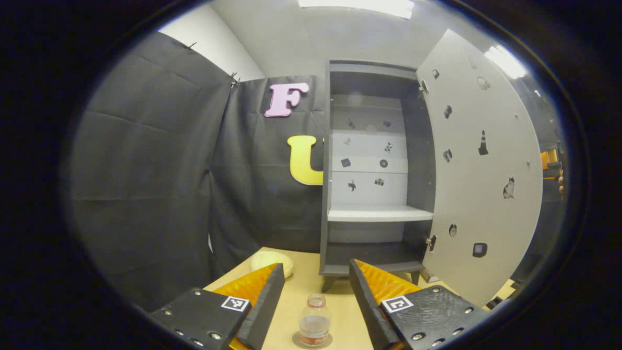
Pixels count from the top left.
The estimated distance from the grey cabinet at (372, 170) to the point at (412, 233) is 37.9 cm.
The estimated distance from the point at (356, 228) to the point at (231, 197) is 76.0 cm.
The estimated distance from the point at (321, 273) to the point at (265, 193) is 62.2 cm.
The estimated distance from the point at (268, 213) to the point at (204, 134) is 71.0 cm.
